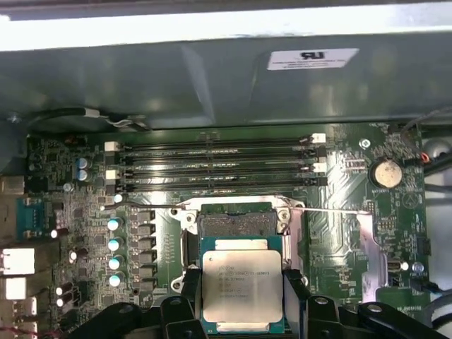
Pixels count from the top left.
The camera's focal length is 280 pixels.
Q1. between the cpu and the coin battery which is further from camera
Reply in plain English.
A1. The coin battery, it's more distant.

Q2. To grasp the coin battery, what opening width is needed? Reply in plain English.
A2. About 2.3cm.

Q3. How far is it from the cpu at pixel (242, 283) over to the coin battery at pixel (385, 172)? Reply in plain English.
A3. Straight line: 13.6cm.

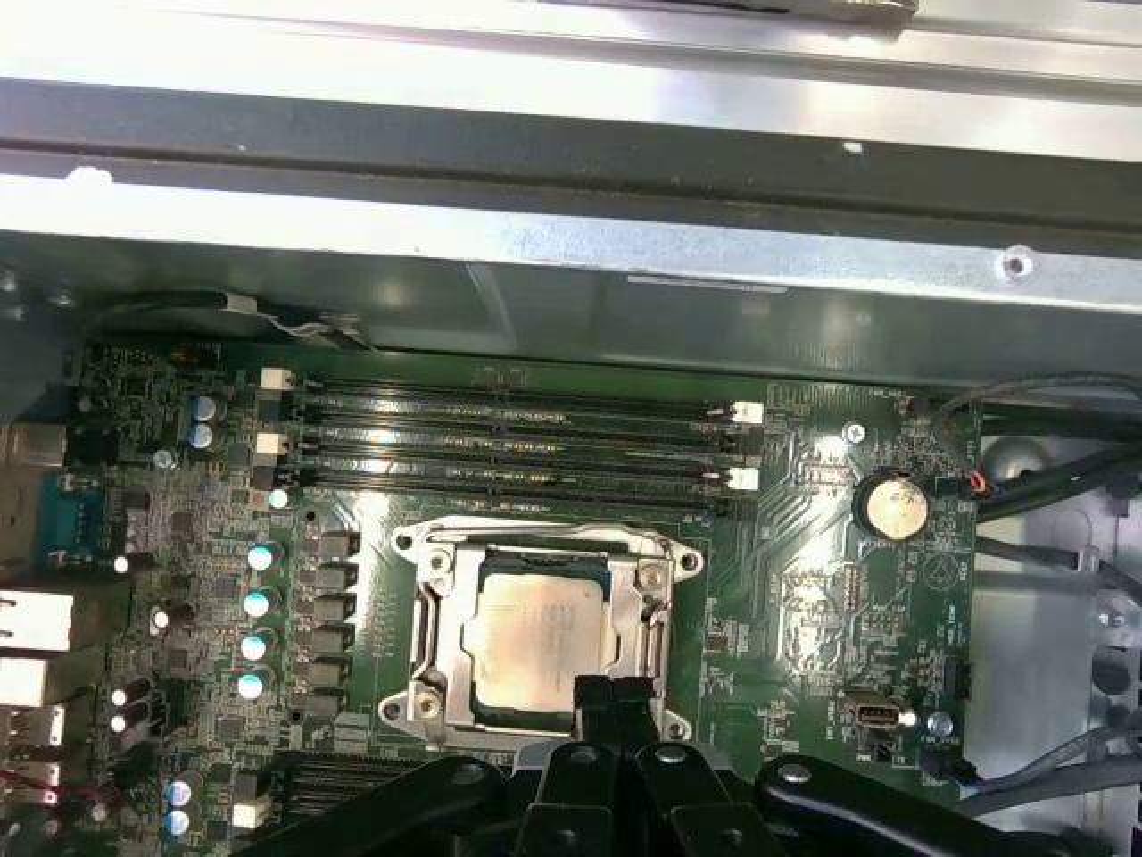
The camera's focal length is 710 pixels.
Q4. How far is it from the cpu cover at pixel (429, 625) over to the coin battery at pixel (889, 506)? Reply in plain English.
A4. Straight line: 15.5cm.

